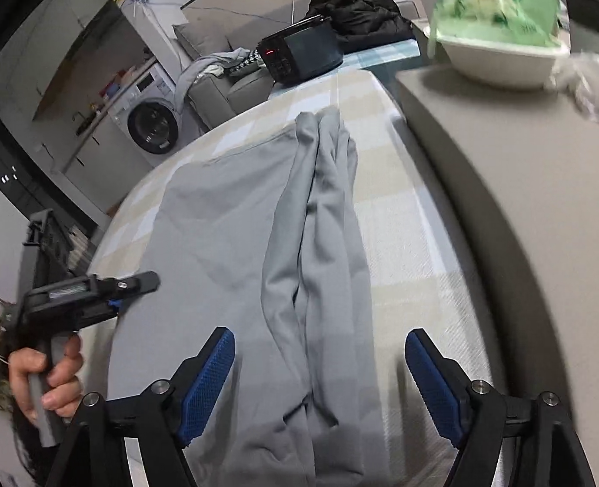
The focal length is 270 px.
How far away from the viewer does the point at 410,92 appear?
0.22 m

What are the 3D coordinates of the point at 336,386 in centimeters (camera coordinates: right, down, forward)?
(1.9, 7.9, 13.1)

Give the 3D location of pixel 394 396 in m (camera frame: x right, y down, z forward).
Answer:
(0.054, 0.087, 0.127)

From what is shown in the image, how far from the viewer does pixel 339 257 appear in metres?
0.18

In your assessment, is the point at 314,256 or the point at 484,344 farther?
the point at 314,256

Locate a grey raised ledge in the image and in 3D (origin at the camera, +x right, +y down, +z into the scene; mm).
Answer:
(525, 181), at (126, -39, 107)

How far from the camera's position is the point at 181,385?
73 millimetres

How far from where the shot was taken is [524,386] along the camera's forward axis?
0.284ft

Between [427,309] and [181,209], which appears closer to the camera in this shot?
[427,309]

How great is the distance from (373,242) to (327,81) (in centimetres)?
43.6

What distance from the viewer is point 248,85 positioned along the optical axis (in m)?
1.51

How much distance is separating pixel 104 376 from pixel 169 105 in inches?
82.35

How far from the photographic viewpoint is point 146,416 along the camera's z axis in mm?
55

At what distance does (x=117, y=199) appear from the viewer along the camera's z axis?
8.711 ft

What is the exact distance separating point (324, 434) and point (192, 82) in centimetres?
194.2

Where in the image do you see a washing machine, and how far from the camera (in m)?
[151, 125], 1.898 m

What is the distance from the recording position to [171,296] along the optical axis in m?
0.24

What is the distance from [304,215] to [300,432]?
0.527 feet

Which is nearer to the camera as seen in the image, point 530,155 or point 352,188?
point 530,155
